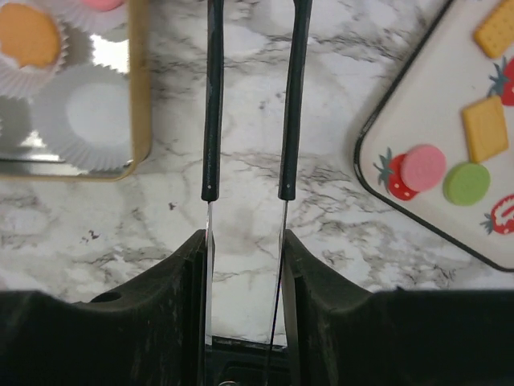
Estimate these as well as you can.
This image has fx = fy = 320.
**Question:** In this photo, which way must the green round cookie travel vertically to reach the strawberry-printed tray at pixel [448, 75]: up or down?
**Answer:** Up

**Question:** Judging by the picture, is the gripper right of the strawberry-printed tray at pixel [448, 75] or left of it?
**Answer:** Left

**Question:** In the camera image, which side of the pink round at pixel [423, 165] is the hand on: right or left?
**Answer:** Left

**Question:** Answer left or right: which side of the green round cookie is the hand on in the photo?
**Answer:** Left

